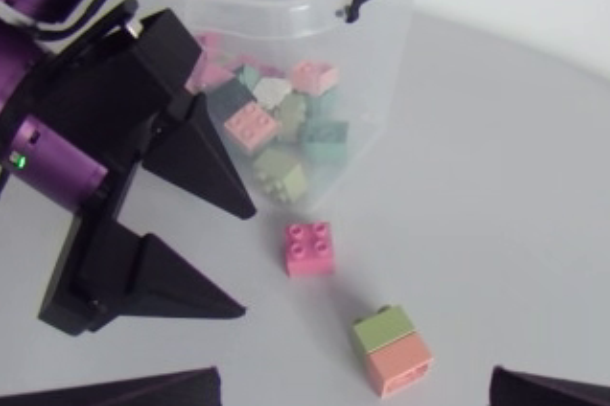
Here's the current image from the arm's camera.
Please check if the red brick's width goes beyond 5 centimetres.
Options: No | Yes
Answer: No
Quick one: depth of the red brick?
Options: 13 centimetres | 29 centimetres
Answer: 29 centimetres
